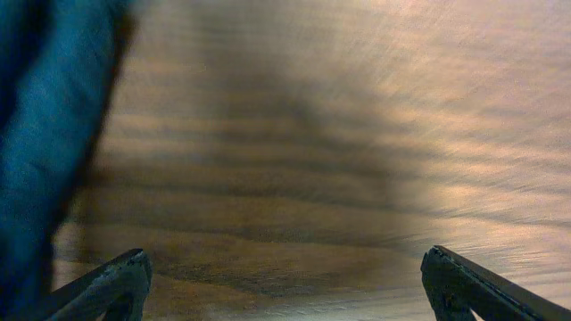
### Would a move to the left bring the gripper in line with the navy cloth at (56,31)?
Yes

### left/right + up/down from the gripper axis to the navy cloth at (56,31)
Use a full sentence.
In the gripper's own frame, pointing the fingers straight at the navy cloth at (56,31) calls for a shift of 8.6 cm to the left and 6.8 cm up.

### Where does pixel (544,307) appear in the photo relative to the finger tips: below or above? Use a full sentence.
Pixel (544,307) appears below the finger tips in the photo.

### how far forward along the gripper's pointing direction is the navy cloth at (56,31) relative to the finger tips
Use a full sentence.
The navy cloth at (56,31) lies ahead of the gripper tips, along the gripper axis, by 4.8 cm.

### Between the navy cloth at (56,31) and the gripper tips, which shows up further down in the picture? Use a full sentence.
The gripper tips are further down in the picture.

